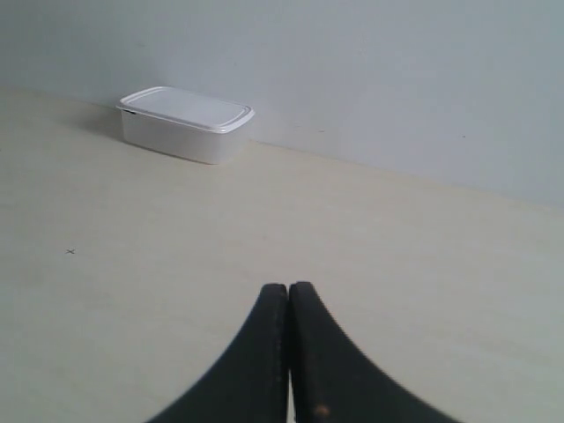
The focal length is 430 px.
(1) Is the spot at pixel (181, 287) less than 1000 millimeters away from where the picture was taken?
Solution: Yes
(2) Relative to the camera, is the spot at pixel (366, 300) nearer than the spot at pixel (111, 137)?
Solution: Yes
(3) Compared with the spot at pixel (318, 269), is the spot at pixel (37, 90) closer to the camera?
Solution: No
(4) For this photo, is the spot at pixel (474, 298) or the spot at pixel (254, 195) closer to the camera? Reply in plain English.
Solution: The spot at pixel (474, 298), it seems.
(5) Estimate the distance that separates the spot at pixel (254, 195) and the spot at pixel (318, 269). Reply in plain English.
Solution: It comes to 164 millimeters.
